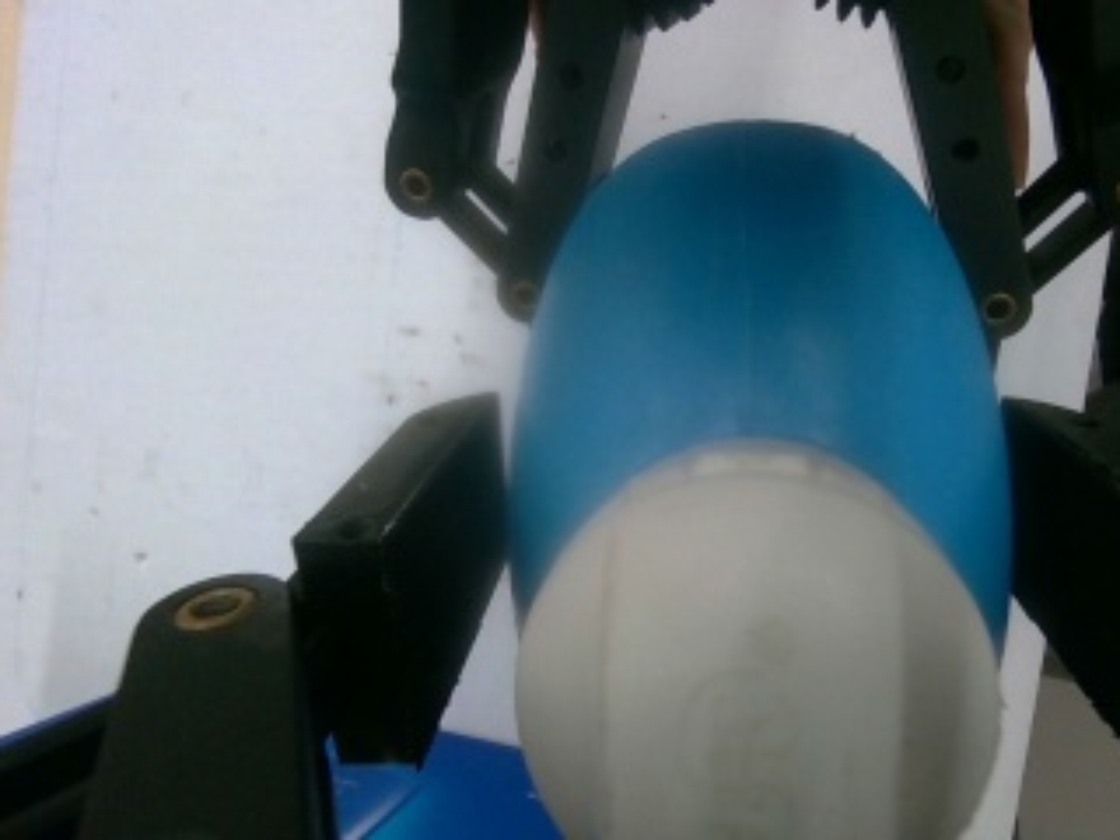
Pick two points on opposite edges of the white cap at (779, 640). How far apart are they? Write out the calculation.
Actual span: about 3.2 cm
Edges: (523, 640), (988, 640)
Apparent span = 988 - 523 = 465 px
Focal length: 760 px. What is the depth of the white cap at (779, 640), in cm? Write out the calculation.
Depth = focal length * actual span / apparent span = 760 * 3.2 / 465 = 5.2 cm
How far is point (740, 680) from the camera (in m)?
0.048
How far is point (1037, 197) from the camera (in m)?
0.091
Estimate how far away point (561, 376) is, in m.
0.074
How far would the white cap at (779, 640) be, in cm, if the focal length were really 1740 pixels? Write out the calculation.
Depth = focal length * actual span / apparent span = 1740 * 3.2 / 465 = 12.0 cm
